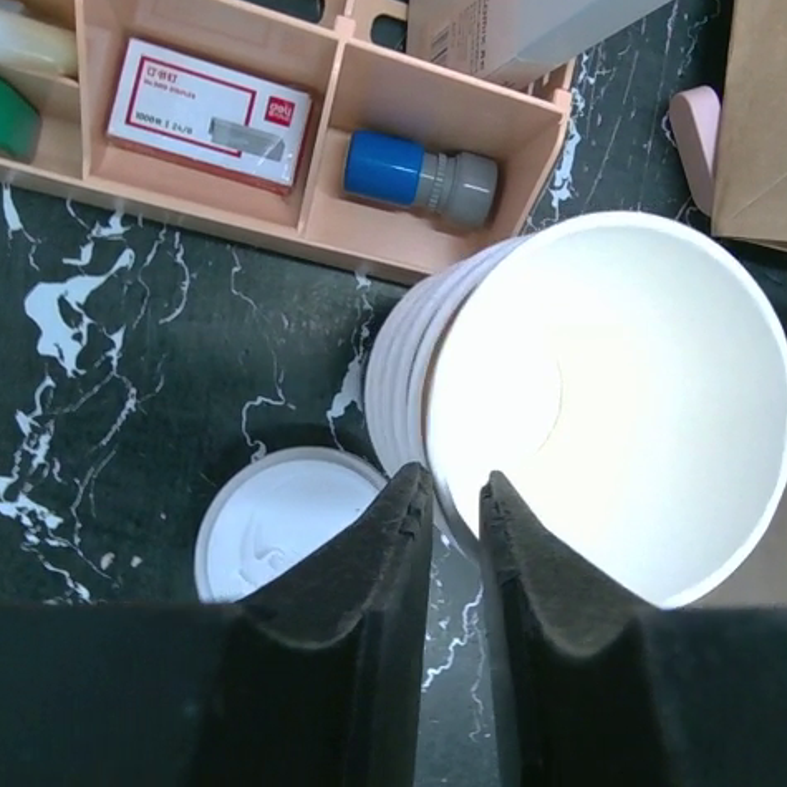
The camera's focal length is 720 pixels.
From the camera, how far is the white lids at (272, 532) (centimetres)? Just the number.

28.9

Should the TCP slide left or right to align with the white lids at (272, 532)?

left

